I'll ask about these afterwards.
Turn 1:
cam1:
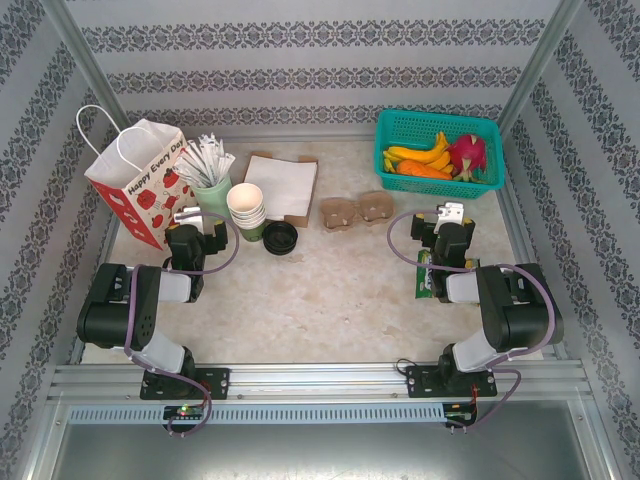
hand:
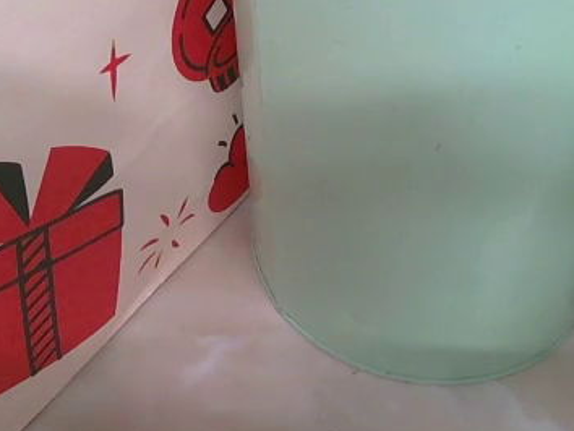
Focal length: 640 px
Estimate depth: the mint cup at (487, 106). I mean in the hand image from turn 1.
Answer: Roughly 10.1cm from the viewpoint.
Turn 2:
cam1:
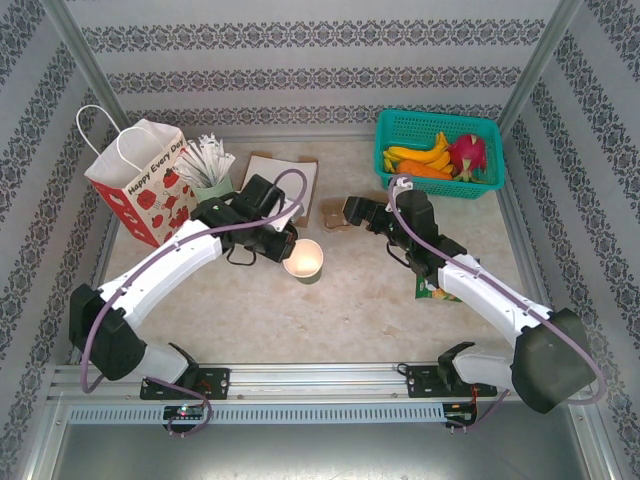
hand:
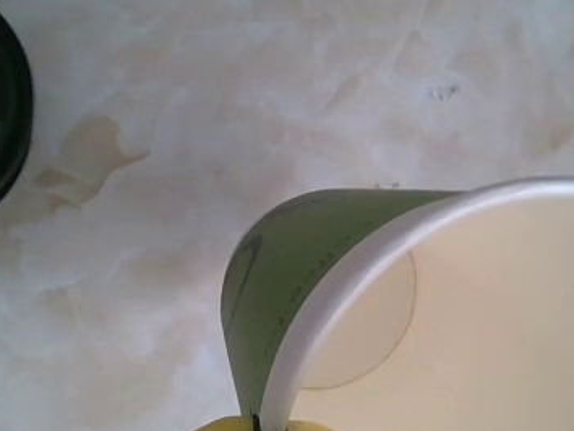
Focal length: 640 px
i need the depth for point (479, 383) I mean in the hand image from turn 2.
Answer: The camera is 15.9cm from point (479, 383).
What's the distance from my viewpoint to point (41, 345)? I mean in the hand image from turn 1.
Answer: 15.2cm, roughly.
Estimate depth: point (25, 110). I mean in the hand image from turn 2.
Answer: Maybe 22.2cm.
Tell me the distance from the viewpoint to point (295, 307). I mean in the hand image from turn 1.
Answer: Its depth is about 17.6cm.
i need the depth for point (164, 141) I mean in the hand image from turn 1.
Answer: Depth: 15.8cm.
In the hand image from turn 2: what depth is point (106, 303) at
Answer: Somewhere near 25.6cm.
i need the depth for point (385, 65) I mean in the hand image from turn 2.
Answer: Point (385, 65) sits about 28.9cm away.
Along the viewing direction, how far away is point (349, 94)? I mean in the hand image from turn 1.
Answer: Looks like 10.9cm.
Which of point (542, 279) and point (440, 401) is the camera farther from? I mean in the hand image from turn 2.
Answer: It would be point (440, 401).
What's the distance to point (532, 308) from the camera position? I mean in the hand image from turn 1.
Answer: About 15.0cm from the camera.
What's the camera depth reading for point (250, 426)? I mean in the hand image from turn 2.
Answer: Somewhere near 8.7cm.
